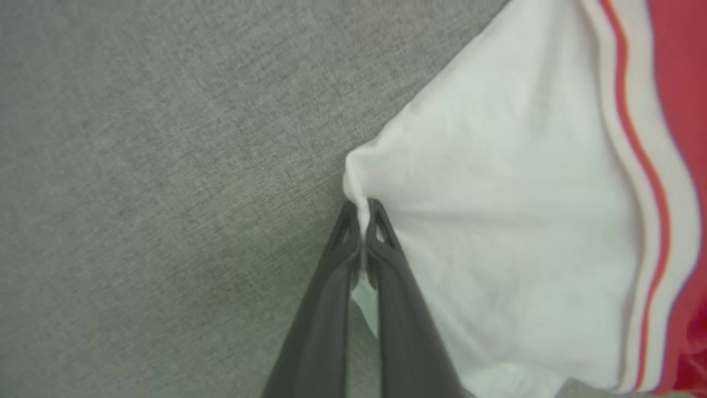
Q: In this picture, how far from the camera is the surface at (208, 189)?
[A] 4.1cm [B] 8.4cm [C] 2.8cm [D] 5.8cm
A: [B]
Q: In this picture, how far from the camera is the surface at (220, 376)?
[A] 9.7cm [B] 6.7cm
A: [A]
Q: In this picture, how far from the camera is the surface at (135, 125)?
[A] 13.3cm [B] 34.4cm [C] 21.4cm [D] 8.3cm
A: [D]
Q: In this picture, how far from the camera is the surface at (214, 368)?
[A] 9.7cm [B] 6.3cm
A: [A]
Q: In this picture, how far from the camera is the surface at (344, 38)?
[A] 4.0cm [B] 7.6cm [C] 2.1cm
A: [B]
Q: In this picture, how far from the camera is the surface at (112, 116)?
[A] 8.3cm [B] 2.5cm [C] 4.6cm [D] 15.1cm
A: [A]
